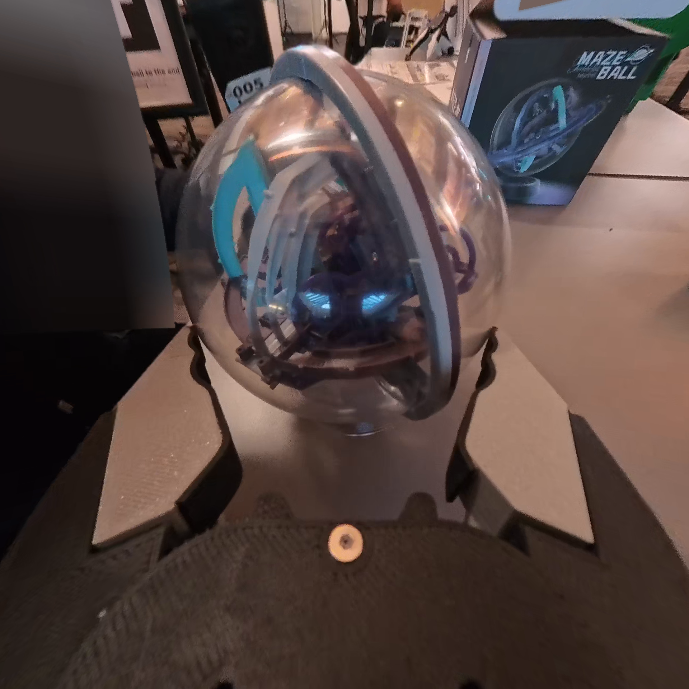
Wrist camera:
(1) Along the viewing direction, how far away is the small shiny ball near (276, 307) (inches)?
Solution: 3.8
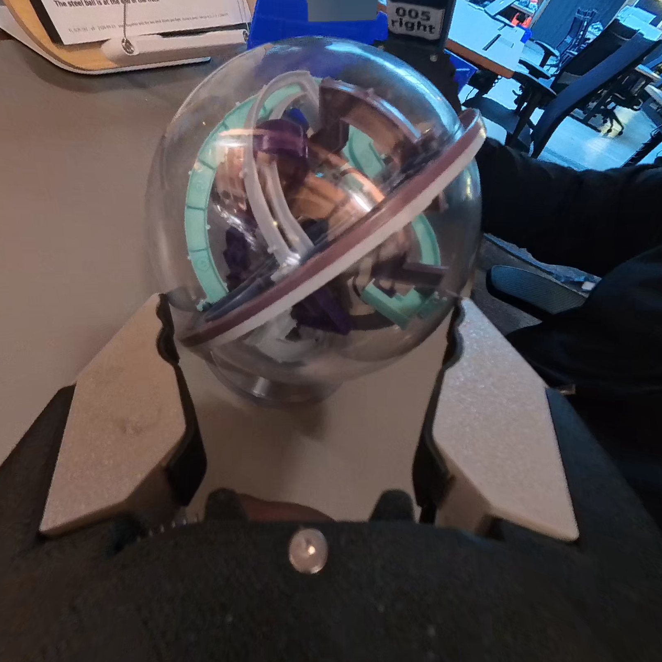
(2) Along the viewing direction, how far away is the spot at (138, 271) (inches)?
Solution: 9.2
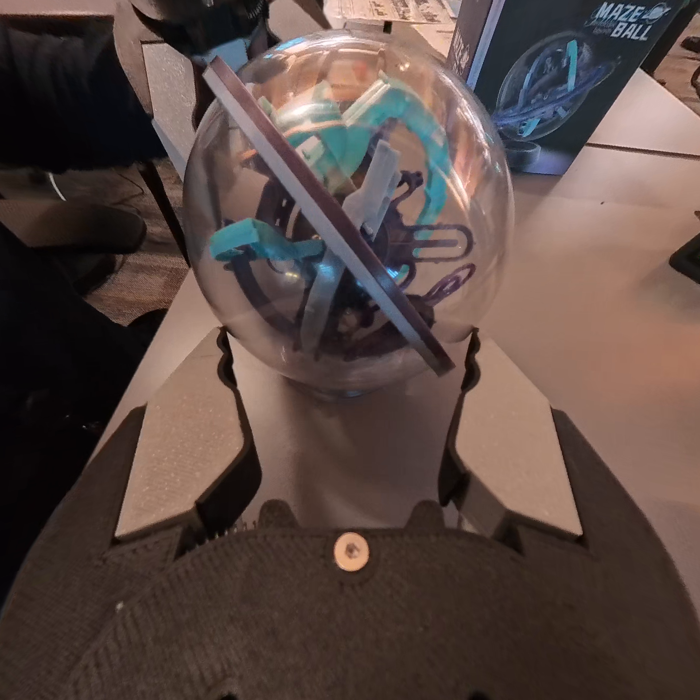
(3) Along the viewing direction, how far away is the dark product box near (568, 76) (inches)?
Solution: 12.5
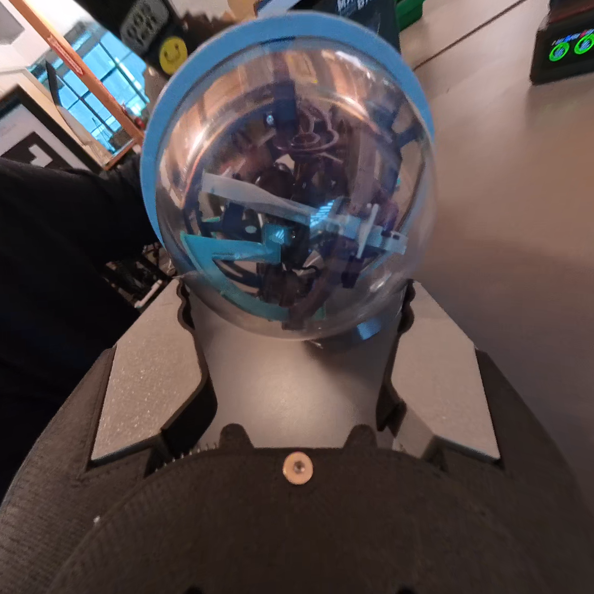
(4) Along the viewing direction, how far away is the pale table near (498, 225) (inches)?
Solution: 8.0
